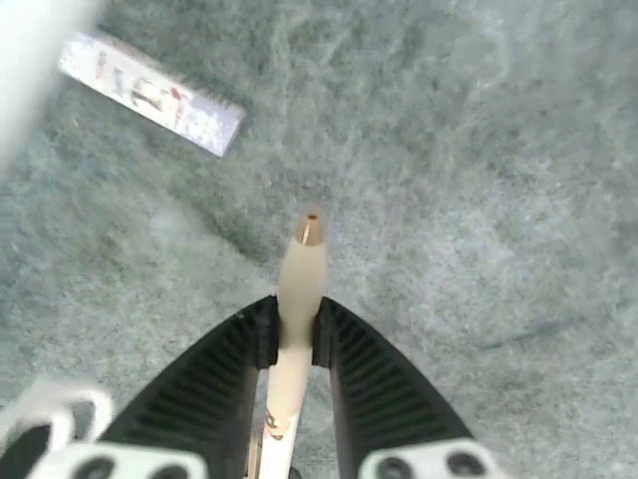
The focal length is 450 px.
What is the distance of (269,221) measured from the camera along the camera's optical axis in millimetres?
194

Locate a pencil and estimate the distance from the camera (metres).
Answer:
(301, 263), 0.117 metres

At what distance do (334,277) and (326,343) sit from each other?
85mm

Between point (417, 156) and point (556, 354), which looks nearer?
point (417, 156)

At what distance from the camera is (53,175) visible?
0.613ft

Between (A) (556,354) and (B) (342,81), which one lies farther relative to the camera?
(A) (556,354)

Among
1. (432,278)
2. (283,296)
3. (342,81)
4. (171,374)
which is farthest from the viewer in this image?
(432,278)

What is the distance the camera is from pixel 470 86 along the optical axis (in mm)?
164

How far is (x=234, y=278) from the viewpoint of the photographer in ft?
0.69

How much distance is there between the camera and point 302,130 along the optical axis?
0.17 metres

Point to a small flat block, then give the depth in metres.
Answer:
(151, 92), 0.156 metres

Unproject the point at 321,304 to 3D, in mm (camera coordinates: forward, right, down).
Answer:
(131, -2, 19)

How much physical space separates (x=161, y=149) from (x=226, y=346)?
10.3cm

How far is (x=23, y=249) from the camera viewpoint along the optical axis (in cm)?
20.6

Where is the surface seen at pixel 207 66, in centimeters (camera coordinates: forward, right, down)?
(16.4, -4.4, -6.3)

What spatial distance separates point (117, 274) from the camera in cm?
21.0

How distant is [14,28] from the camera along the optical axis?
15.9 cm

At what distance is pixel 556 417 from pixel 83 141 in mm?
267

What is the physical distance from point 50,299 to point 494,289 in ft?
0.70
